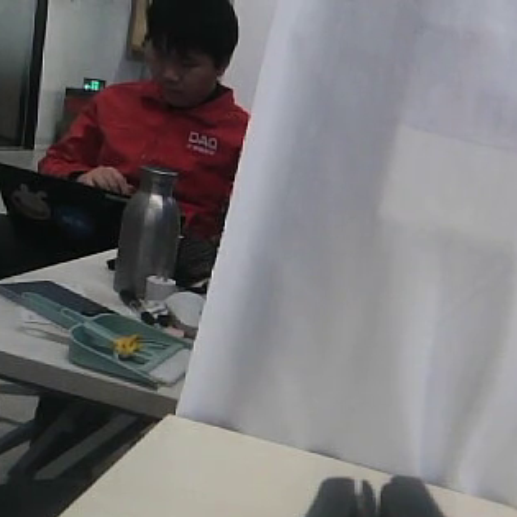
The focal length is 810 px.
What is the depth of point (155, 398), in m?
0.735
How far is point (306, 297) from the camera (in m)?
0.645
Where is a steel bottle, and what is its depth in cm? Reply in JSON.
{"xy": [148, 232], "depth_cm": 99.1}
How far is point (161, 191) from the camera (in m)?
1.004
